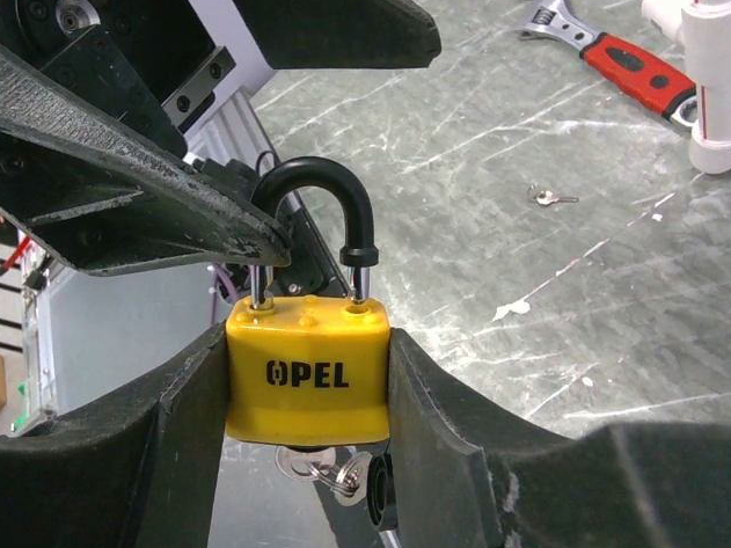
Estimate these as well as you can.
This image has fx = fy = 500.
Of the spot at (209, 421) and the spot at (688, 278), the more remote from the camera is the spot at (688, 278).
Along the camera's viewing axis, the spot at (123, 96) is 15.6 centimeters out.
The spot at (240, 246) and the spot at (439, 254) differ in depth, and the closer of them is the spot at (240, 246).
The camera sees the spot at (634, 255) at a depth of 41.4 centimeters.
